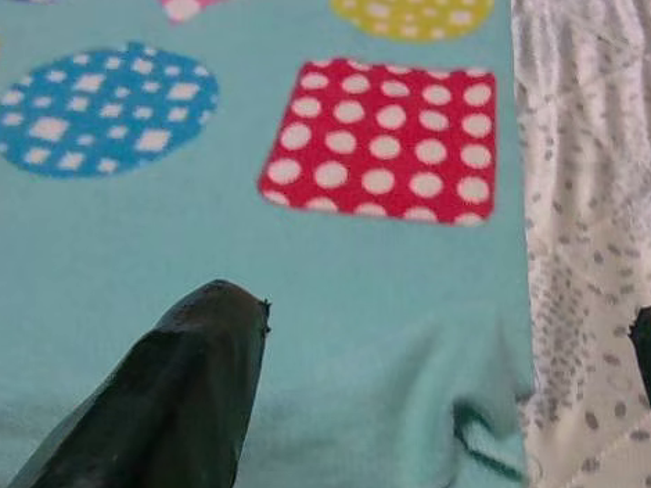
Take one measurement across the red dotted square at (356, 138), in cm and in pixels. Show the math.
Actual size ≈ 13.4 cm
Edges: (278, 132), (495, 149)
Size in pixels = √((495 - 278)² + (149 - 132)²) = 218 px
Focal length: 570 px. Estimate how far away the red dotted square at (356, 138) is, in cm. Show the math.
Distance from the camera = focal length × actual size / size in pixels = 570 × 13.4 / 218 = 35.0 cm
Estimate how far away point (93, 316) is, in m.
0.263
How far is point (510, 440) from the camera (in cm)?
22.7
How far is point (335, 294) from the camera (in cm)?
27.9
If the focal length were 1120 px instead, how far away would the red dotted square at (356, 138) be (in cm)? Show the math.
Distance from the camera = focal length × actual size / size in pixels = 1120 × 13.4 / 218 = 68.8 cm
